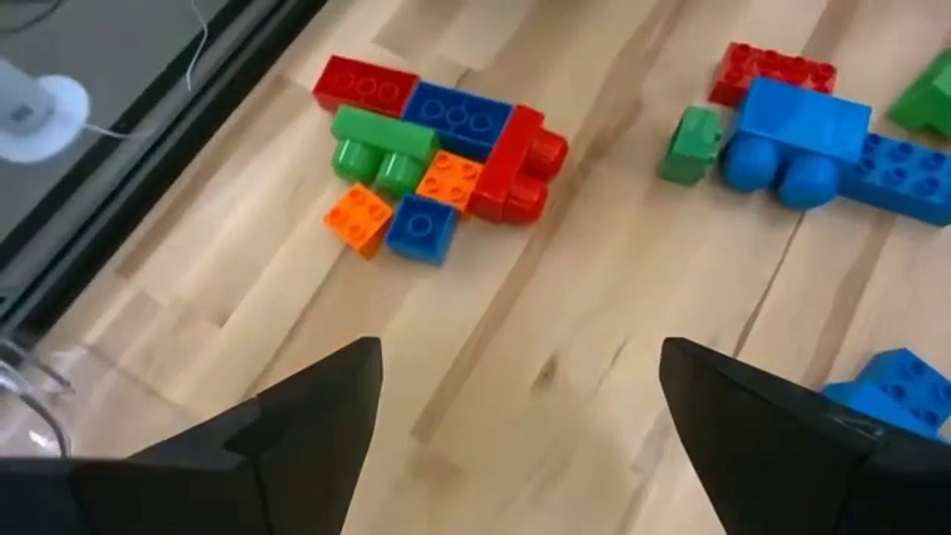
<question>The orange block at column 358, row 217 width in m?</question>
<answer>roughly 0.034 m</answer>
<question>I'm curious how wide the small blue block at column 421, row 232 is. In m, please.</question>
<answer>roughly 0.035 m</answer>
